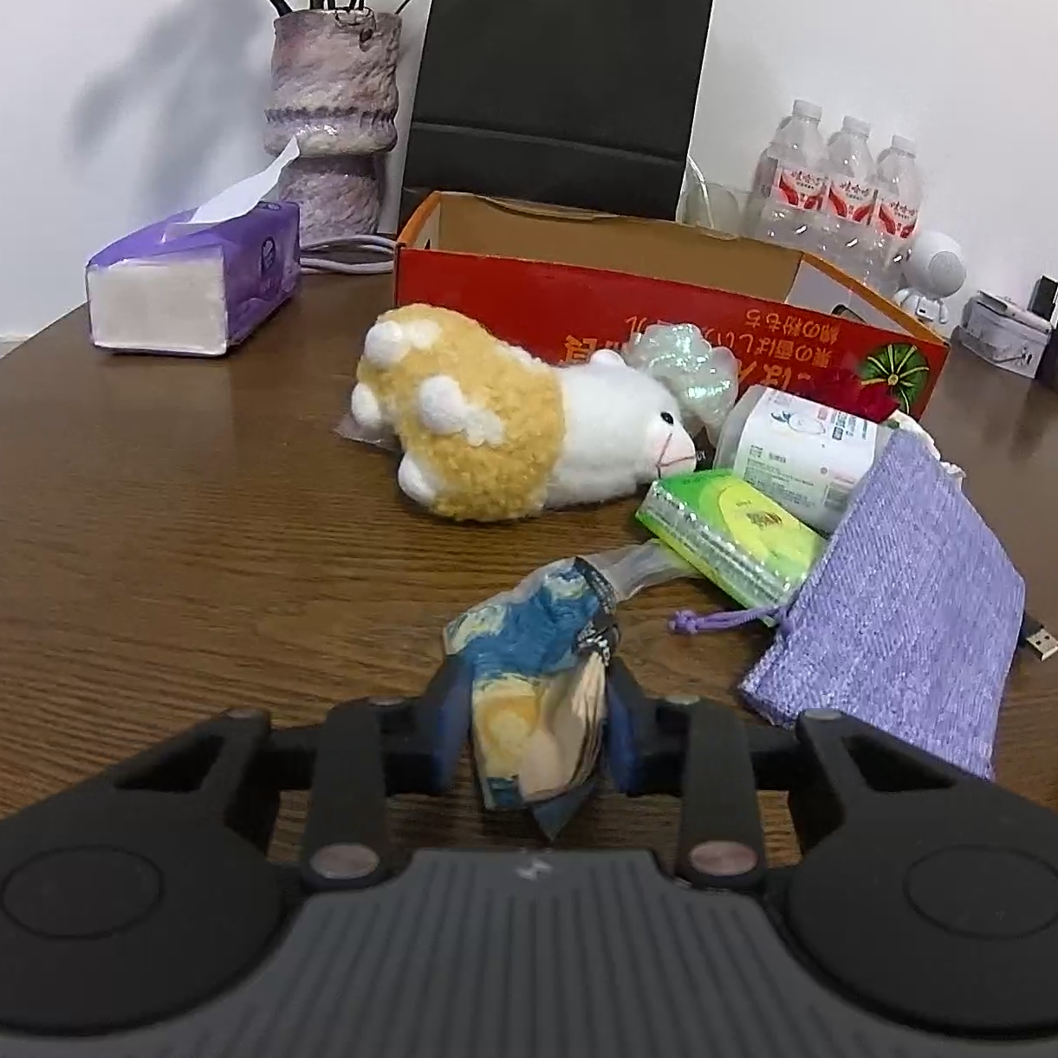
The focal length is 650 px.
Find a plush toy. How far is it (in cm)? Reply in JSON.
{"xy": [516, 426], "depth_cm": 20.7}
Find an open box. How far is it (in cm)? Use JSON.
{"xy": [629, 314], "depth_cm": 31.1}
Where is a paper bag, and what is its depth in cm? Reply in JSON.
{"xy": [560, 80], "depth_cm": 48.0}
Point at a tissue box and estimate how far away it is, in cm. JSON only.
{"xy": [196, 288], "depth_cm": 30.5}
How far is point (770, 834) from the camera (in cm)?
14.5
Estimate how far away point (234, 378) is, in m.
0.314
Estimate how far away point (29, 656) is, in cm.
15.2
